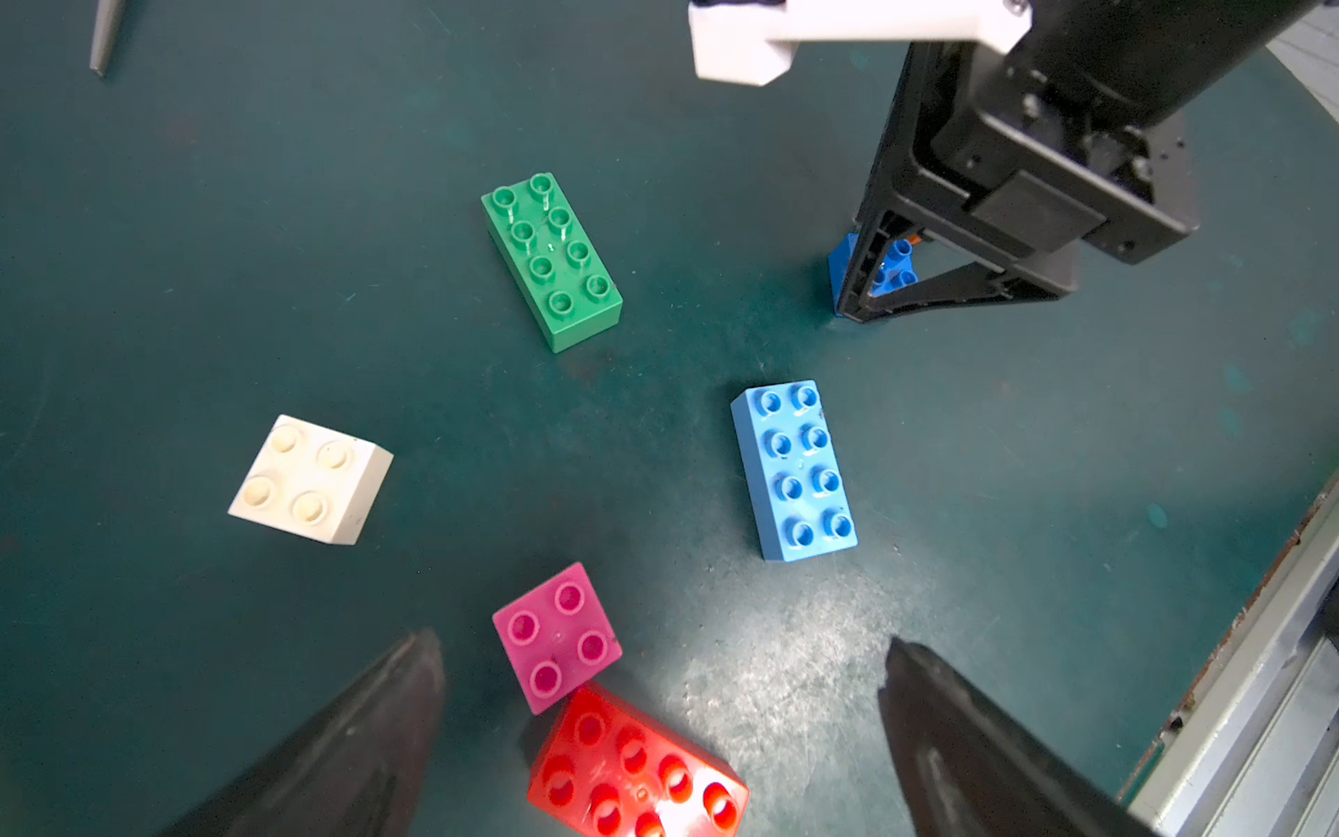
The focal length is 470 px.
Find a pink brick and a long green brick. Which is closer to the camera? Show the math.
Pink brick: pixel (555, 632), depth ≈ 14.9 cm
Long green brick: pixel (546, 248), depth ≈ 18.8 cm
Depths: 14.9 < 18.8
Answer: pink brick
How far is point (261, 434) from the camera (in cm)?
16.6
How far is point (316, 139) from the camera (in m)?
0.20
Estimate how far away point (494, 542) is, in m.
0.17
